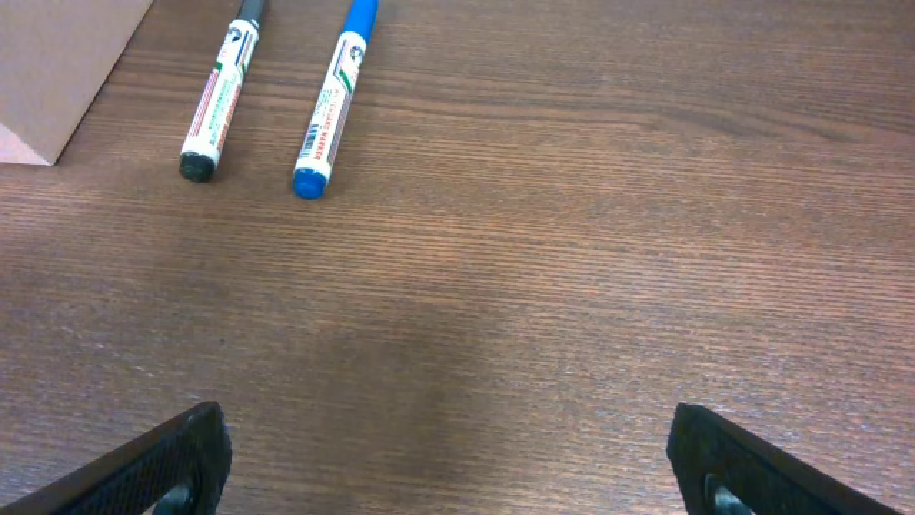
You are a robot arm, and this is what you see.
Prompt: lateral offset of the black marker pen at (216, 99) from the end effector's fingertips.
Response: 4.7 inches left.

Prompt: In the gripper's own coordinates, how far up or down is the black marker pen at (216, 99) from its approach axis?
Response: 1.8 inches up.

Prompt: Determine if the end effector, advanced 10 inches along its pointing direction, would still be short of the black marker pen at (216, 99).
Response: No.

